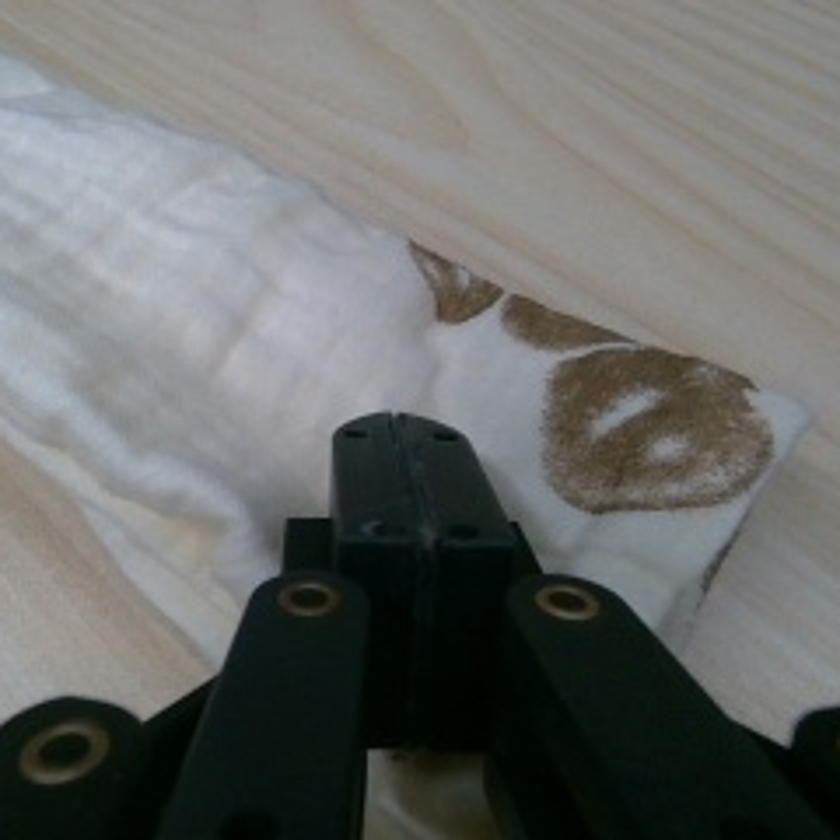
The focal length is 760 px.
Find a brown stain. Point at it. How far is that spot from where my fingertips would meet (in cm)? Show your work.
Where the fingertips would meet: pixel (376, 478), depth: about 11.2 cm
Brown stain: pixel (670, 456), depth: about 9.4 cm
Forward = object depth - fingertip depth = 9.4 - 11.2 = -1.8 cm
Right of the fingertips: about 3.5 cm
Down from the fingertips: about -0.4 cm
Straight-line distance = sqrt(forward^2 + right^2 + down^2) = sqrt((-1.8)^2 + 3.5^2 + (-0.4)^2) = 4.0 cm
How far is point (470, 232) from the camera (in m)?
0.139
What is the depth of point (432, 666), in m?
0.076
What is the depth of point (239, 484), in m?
0.096
